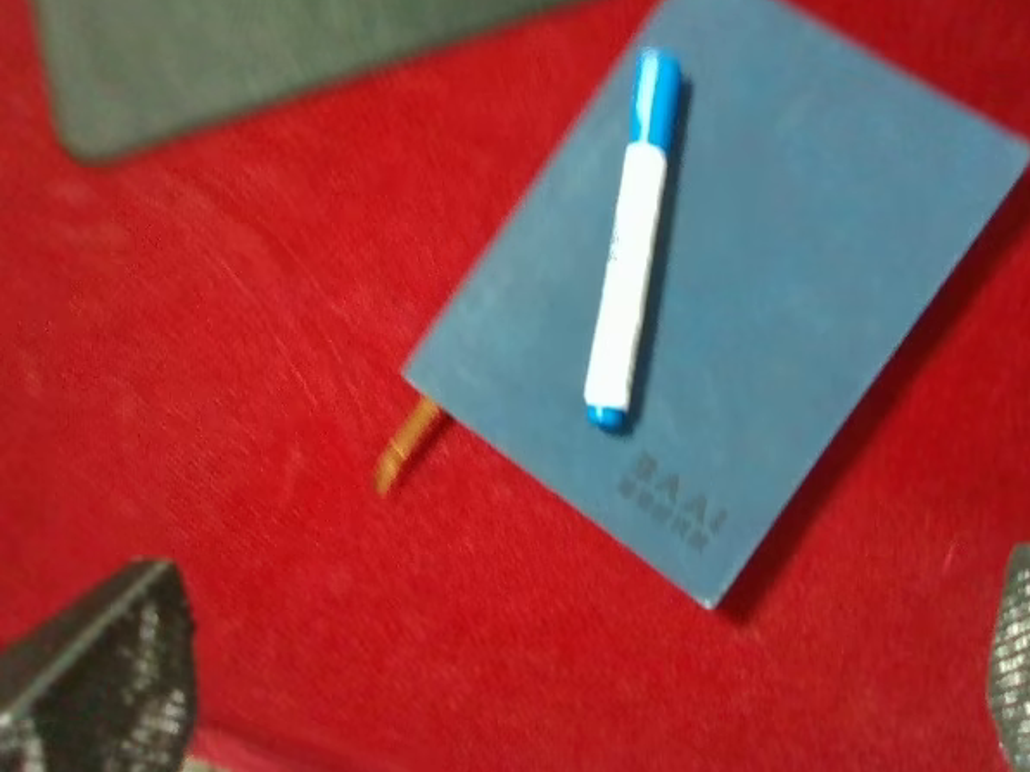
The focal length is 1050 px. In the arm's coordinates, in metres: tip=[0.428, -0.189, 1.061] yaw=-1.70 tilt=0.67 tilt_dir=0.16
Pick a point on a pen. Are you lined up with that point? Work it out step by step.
Pen: pixel (609, 386)
Going straight down, the gripper lands at: (709, 617)
Error right in the image: about -0.033 m
Error up in the image: about 0.085 m
Image right, in the arm's axes = (cos(yaw), sin(yaw)) = (cos(-1.70), sin(-1.70)) = (-0.129, -0.992)
Image up, in the arm's axes = (-sin(yaw), cos(yaw)) = (0.992, -0.129)
Move = error right * image right + error up * image up = -0.033 * (-0.129, -0.992) + 0.085 * (0.992, -0.129) = (0.089, 0.022) m
Target = tip + move = (0.428, -0.189) + (0.089, 0.022) = (0.517, -0.167) m
Length of the move = sqrt(0.089^2 + 0.022^2) = 0.092 m
Lined up (within 0.02 m)? 0.092 >= 0.02, so no
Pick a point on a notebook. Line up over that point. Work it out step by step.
Notebook: pixel (835, 187)
Going straight down, the gripper lands at: (709, 617)
Error right in the image: about 0.056 m
Error up in the image: about 0.165 m
Image right, in the arm's axes = (cos(yaw), sin(yaw)) = (cos(-1.70), sin(-1.70)) = (-0.129, -0.992)
Image up, in the arm's axes = (-sin(yaw), cos(yaw)) = (0.992, -0.129)
Move = error right * image right + error up * image up = 0.056 * (-0.129, -0.992) + 0.165 * (0.992, -0.129) = (0.156, -0.077) m
Target = tip + move = (0.428, -0.189) + (0.156, -0.077) = (0.584, -0.266) m
Length of the move = sqrt(0.156^2 + (-0.077)^2) = 0.174 m
Lined up before moving (within 0.02 m)? 0.174 >= 0.02, so no
